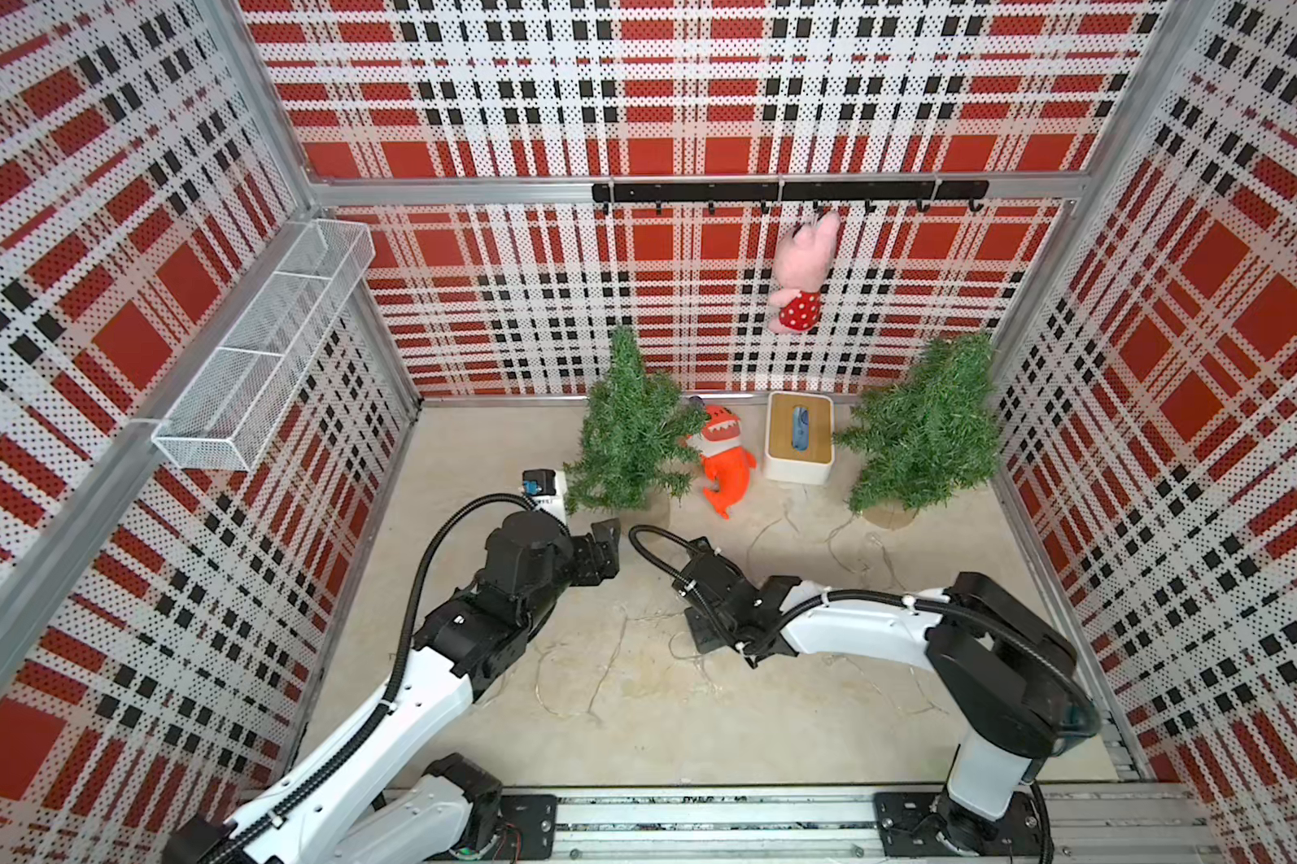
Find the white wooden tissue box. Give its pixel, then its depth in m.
(800, 446), 1.080 m
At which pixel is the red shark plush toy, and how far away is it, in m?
(730, 465), 1.077 m
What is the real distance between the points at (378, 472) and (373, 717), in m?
0.798
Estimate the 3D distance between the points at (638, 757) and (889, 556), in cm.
51.3
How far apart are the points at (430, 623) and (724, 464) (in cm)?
62.7
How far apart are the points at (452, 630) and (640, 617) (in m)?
0.427
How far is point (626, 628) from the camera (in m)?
0.920
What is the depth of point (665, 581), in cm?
97.7
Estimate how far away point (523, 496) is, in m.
0.656
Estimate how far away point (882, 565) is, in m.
0.990
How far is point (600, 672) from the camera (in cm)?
87.9
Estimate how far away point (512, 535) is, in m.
0.570
